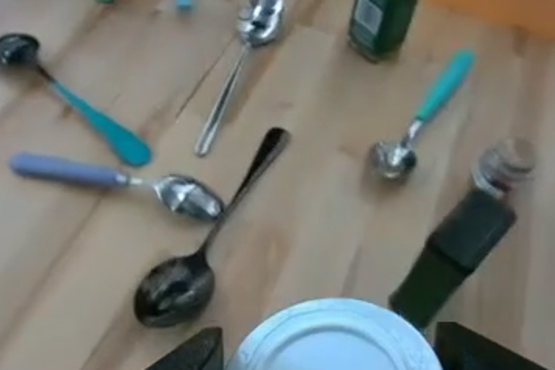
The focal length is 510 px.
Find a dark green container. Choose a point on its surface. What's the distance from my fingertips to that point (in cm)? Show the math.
Where the fingertips would meet: at (326, 345), depth ≈ 11.0 cm
Dark green container: at (376, 25), depth ≈ 43.7 cm
Forward = object depth − fingertip depth = 43.7 − 11.0 = 32.7 cm
Right of the fingertips ≈ 7.5 cm
Down from the fingertips ≈ -22.1 cm
Straight-line distance = √(forward² + right² + down²) = √(32.7² + 7.5² + (-22.1)²) = 40.2 cm
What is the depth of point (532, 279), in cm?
36.4
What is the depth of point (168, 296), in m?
0.303
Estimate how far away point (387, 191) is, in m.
0.393
